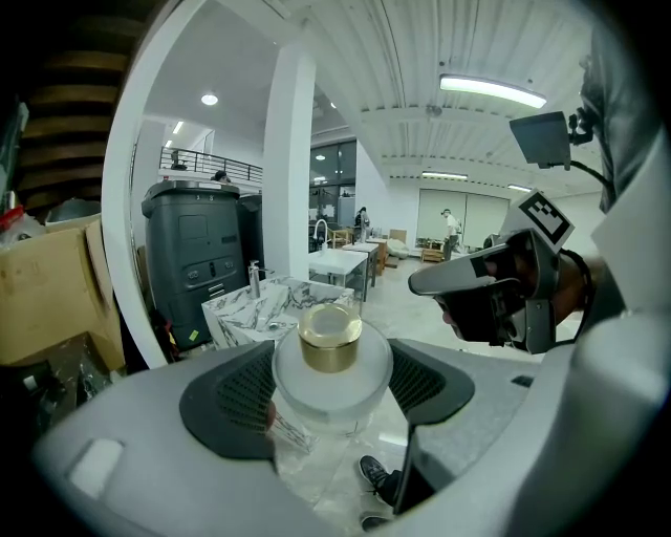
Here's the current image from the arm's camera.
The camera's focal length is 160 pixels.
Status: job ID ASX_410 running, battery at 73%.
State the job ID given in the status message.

The job ID is ASX_410.

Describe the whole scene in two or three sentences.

A gripper with dark ribbed fingers holds a pale, frosted container with a gold lid in a bright, white-walled indoor space. A large dark bin and a marbled counter stand nearby, with cardboard on the left and another handheld device on the right. Tables and a few people can be seen in the background.

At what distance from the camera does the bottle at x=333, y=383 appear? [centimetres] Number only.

6

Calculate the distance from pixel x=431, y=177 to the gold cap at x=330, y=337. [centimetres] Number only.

675

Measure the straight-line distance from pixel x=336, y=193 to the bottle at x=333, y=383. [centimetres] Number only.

700

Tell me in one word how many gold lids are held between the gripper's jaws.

One

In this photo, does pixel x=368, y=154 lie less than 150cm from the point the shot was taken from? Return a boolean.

False

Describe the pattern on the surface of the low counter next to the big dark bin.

White with grey marble-like veining

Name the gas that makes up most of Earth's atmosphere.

Nitrogen

